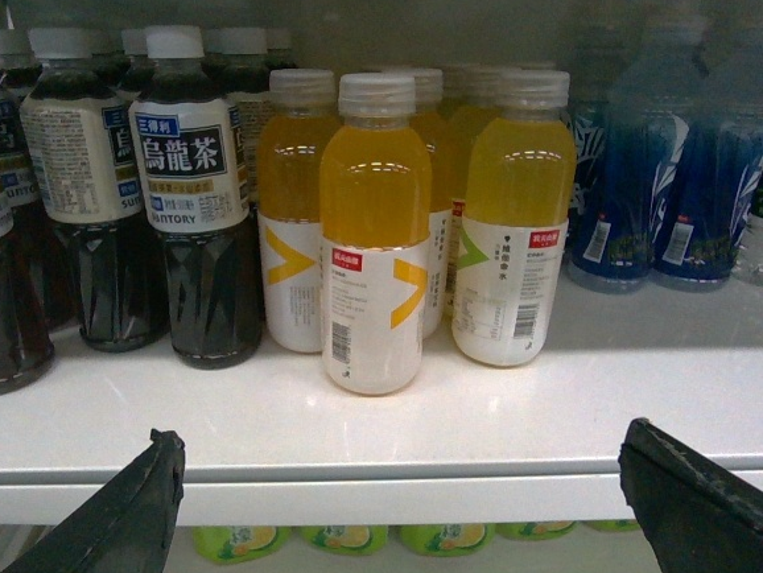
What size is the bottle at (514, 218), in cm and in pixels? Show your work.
True size: about 18.3 cm
Opposite edges: (494, 365), (535, 72)
Size in the image = sqrt((535 - 494)^2 + (365 - 72)^2) = 296 px
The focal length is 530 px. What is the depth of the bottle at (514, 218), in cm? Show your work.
Depth = focal length * true size / size in the image = 530 * 18.3 / 296 = 32.8 cm
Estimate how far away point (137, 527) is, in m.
0.08
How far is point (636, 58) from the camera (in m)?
0.45
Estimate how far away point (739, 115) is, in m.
0.42
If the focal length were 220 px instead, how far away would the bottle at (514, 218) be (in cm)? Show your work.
Depth = focal length * true size / size in the image = 220 * 18.3 / 296 = 13.6 cm
